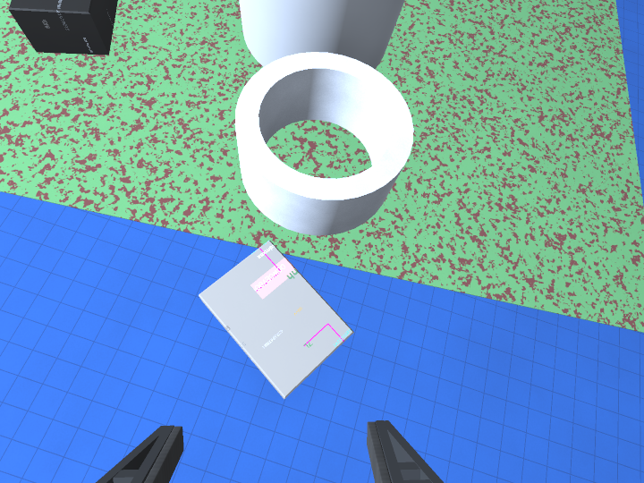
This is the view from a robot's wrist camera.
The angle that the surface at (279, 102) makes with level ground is 90 deg.
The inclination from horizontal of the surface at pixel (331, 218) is 90 deg.
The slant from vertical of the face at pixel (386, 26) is 4 deg.
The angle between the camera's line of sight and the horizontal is 67 deg.
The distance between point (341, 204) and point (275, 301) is 6cm.
